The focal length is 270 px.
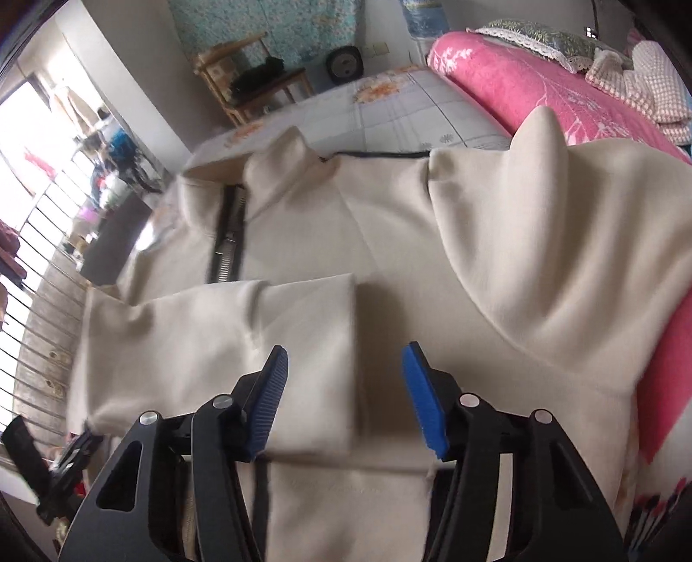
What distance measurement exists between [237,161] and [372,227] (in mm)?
193

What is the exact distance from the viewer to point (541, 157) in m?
0.11

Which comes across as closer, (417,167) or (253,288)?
(253,288)

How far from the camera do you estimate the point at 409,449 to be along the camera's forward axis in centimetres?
11.3

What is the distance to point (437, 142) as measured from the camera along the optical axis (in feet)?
0.74

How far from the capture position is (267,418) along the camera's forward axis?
0.08m

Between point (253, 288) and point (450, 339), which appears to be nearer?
point (450, 339)

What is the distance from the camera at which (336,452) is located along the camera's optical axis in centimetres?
12.4

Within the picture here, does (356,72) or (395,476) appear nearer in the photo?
(395,476)

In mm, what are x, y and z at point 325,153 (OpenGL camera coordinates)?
(-21, 159, -292)

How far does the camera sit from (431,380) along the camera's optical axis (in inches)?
3.42

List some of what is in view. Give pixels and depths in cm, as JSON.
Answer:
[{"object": "pink blanket", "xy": [498, 82], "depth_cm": 23.9}, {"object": "zipper", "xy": [228, 232], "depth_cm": 25.4}, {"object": "folded sleeve", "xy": [217, 346], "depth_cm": 17.9}]

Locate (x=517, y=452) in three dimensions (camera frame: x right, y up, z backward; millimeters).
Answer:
(55, -53, -59)

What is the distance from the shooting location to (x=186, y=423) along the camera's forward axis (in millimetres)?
69

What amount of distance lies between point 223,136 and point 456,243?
594 millimetres

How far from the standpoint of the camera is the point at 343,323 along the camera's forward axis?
0.489 ft

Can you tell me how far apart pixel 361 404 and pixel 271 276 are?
12.3 cm

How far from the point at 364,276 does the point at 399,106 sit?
0.28 meters
